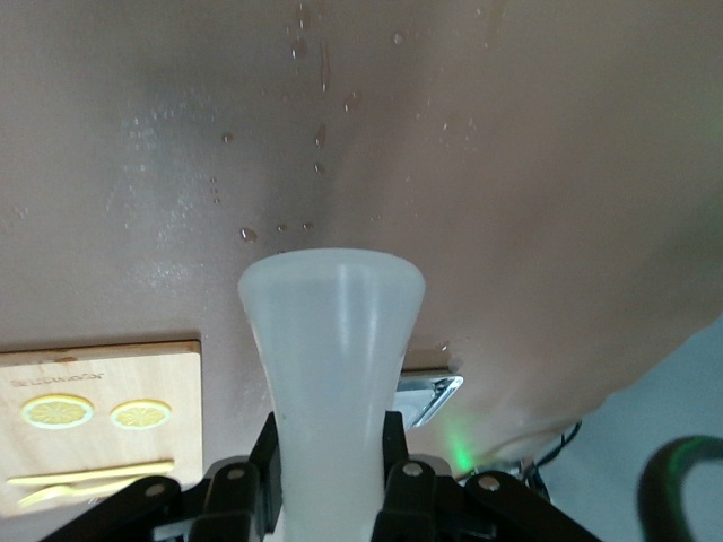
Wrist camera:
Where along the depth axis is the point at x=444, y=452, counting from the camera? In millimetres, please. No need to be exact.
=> 915
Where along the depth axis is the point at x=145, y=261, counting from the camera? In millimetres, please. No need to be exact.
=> 344
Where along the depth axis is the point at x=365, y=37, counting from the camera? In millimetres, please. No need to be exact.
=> 265
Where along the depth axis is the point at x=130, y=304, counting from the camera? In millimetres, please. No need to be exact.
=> 373
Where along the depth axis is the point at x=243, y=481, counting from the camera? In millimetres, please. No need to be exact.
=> 112
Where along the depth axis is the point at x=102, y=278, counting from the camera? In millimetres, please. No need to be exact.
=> 344
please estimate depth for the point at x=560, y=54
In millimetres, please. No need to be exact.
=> 308
